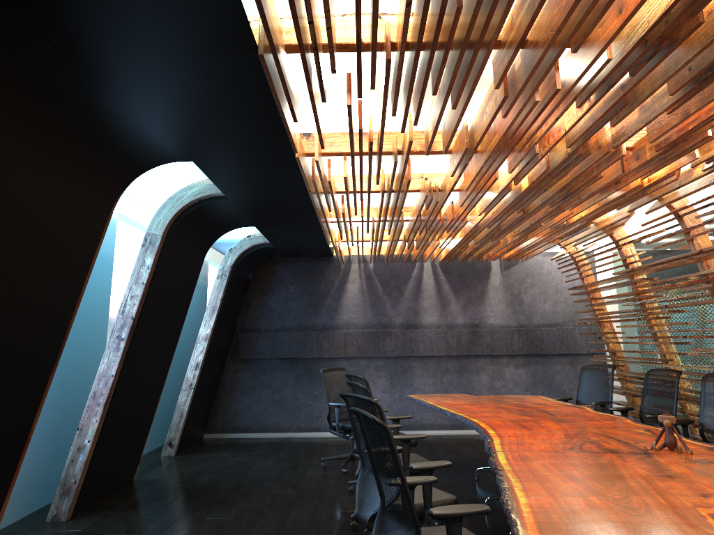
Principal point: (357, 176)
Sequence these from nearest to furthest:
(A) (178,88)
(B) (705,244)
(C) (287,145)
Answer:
(A) (178,88) < (C) (287,145) < (B) (705,244)

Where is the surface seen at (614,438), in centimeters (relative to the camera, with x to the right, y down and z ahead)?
(197, 201, 468)

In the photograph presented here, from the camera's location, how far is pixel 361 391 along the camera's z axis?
5.23 m

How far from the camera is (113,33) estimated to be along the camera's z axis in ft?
9.84

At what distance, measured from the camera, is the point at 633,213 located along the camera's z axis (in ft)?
23.3

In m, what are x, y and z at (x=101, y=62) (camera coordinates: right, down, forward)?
(-1.38, -0.61, 3.30)

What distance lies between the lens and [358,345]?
35.3ft

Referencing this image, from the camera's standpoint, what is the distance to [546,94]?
3.61 meters

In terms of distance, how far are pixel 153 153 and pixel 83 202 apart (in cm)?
63

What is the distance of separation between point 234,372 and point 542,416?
6.18m

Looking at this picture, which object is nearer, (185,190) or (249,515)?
(249,515)

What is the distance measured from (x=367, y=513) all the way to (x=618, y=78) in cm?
308

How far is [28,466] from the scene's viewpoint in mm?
5880

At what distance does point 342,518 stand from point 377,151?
11.2 ft

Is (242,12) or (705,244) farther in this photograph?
(705,244)

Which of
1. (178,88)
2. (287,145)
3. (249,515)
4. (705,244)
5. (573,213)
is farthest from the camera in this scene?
(573,213)

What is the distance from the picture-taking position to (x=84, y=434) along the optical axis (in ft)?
19.1

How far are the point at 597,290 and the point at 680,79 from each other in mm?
5844

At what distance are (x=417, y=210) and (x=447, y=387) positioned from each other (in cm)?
510

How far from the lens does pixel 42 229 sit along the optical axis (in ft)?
13.4

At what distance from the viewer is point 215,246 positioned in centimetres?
1309

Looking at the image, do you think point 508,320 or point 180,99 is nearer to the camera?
point 180,99

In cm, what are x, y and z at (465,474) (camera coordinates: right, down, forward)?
(130, 358, 731)
